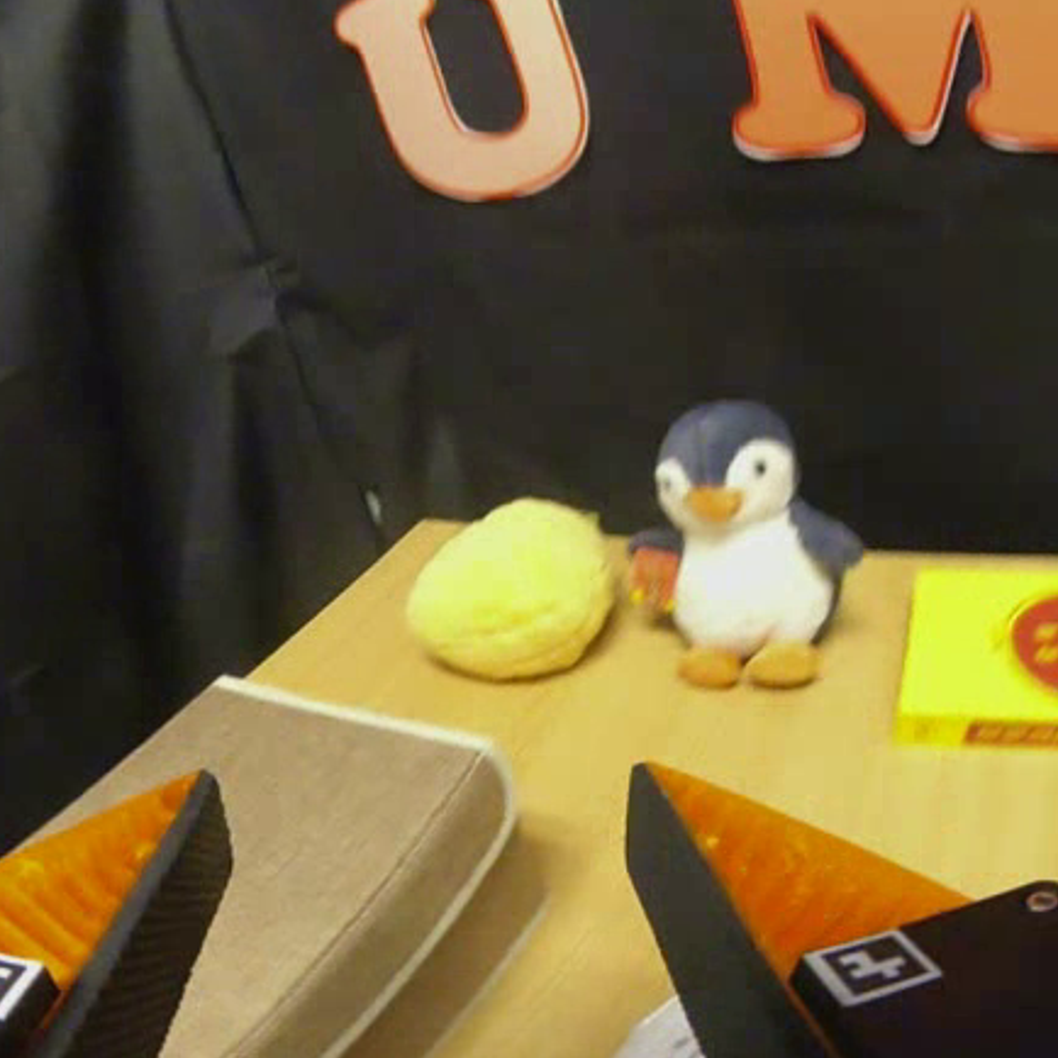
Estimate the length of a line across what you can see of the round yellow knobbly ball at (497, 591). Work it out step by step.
Real span ≈ 16.0 cm
Edges: (408, 591), (615, 591)
Apparent span = 615 - 408 = 207 px
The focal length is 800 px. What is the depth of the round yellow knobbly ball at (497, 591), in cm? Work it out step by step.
Depth = focal length · real span / apparent span = 800 · 16.0 / 207 = 61.8 cm
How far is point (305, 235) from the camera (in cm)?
105.0
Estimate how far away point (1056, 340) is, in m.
0.500
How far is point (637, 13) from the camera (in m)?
0.611
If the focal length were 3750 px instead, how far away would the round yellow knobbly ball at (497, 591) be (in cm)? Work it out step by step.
Depth = focal length · real span / apparent span = 3750 · 16.0 / 207 = 289.9 cm
